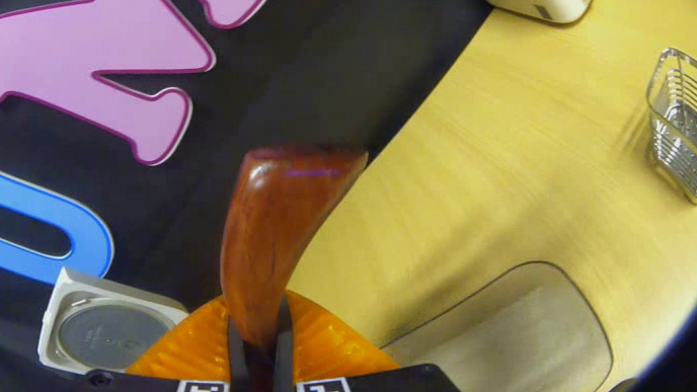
Seen from the camera, which is farther off, point x=438, y=95 or point x=476, y=256? Tell me briefly.
=> Point x=438, y=95 is farther.
Estimate the camera's range to point x=292, y=199. Round it. Tell me briefly.
=> About 8 cm.
Could you work out the distance between point x=77, y=281 and point x=471, y=61? Round it. Tell me briefly.
=> Looks like 71 cm.
distance from point x=249, y=355 to point x=438, y=95? Round it. Tell me briefly.
=> Just about 55 cm.
Of point x=471, y=61 and point x=250, y=252, which sits deeper in the scene? Tell me briefly.
=> It would be point x=471, y=61.
